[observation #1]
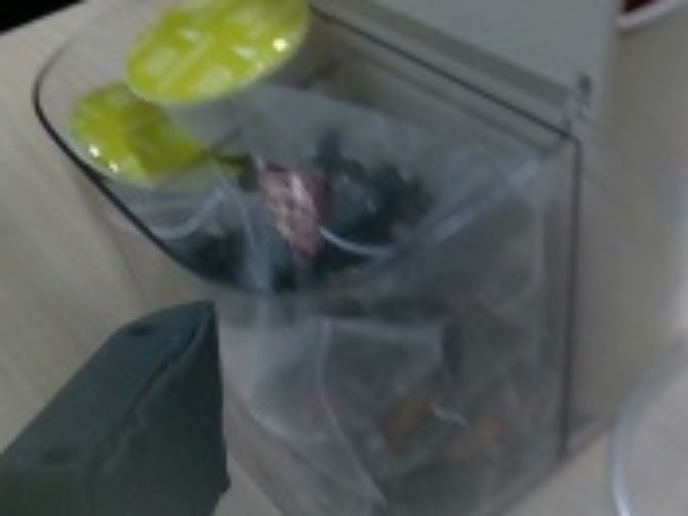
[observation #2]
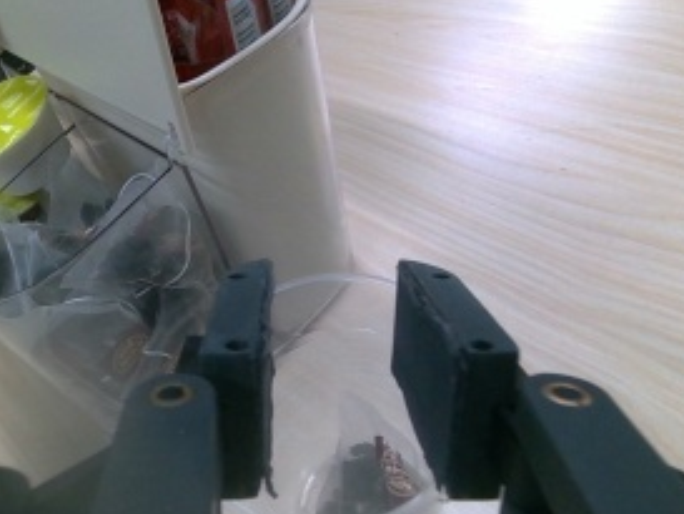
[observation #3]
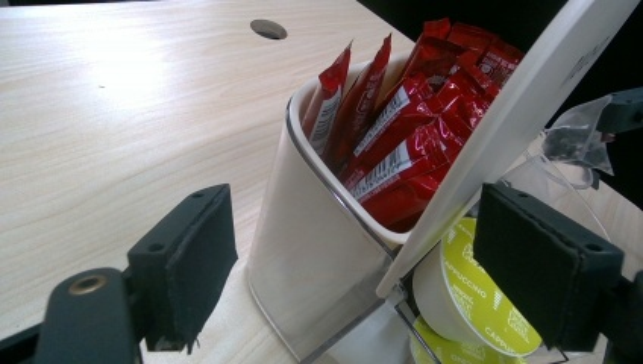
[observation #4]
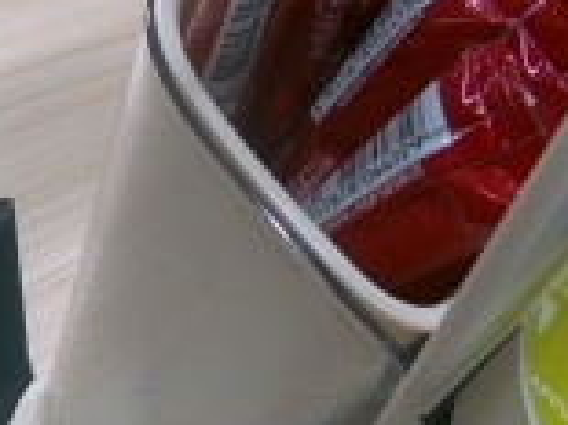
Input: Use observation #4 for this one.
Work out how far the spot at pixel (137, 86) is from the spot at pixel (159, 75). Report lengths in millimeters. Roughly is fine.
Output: Looks like 12 millimetres.
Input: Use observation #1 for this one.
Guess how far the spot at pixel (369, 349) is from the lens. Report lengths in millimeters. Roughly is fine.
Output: 185 millimetres or so.
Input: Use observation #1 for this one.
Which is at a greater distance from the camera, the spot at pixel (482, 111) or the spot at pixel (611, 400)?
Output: The more distant is the spot at pixel (611, 400).
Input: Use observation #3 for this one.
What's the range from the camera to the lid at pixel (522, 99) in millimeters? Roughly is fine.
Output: The lid at pixel (522, 99) sits about 59 millimetres away.
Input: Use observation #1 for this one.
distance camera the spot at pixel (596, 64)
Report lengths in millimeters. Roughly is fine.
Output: 159 millimetres from the camera.
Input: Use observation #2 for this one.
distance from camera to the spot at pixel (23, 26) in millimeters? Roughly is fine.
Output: Somewhere near 193 millimetres.
